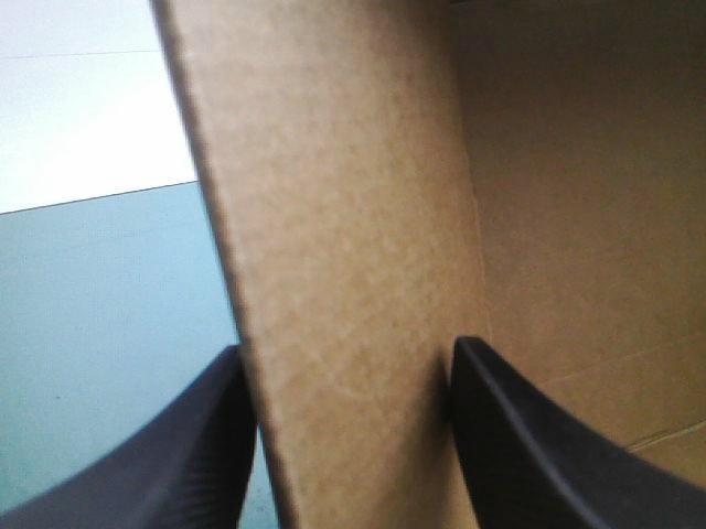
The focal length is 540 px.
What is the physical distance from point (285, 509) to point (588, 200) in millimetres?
146

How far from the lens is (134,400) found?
38.1 centimetres

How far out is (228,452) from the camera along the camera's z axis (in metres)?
0.095

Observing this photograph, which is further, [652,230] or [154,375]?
[154,375]

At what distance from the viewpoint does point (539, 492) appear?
0.071 meters

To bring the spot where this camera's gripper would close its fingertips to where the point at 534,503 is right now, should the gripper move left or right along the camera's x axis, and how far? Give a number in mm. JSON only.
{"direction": "right", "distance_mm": 23}

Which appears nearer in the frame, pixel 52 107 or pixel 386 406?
pixel 386 406

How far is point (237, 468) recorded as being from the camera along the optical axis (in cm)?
10.1

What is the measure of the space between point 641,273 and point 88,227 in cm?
43.9

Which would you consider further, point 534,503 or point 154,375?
point 154,375

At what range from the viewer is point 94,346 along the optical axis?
0.402 meters

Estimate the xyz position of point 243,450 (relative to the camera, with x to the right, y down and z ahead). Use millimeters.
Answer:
(-20, 41, 105)

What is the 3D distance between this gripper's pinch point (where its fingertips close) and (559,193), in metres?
0.102

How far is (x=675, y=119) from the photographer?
0.180 meters

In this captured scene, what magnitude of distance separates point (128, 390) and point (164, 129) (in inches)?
12.12

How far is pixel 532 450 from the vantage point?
7.5 centimetres

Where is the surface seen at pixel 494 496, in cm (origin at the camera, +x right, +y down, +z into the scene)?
(2.4, 4.3, 9.2)

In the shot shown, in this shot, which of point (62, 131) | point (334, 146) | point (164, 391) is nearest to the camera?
point (334, 146)

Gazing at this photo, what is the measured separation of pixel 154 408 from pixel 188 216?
0.649 feet

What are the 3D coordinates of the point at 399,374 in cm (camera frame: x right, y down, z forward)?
(1.0, 2.7, 10.8)

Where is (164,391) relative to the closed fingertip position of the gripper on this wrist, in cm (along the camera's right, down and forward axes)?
(-13.2, 7.9, 27.1)

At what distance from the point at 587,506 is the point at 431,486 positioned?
0.199 feet

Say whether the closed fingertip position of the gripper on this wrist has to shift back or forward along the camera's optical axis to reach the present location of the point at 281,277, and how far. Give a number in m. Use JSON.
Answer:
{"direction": "back", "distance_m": 0.043}

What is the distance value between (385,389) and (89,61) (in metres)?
0.627

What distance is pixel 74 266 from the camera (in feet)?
1.470

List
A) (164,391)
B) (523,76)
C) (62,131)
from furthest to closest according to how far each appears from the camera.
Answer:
1. (62,131)
2. (164,391)
3. (523,76)

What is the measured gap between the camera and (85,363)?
391 millimetres
